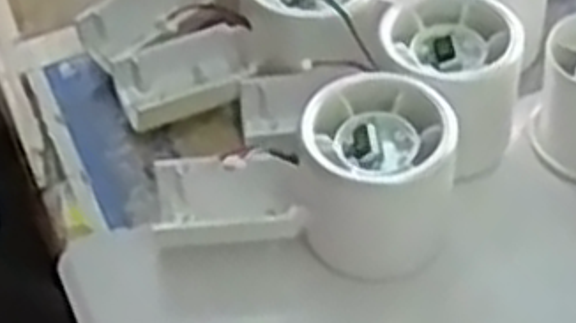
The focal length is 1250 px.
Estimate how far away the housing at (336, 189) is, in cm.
47.9
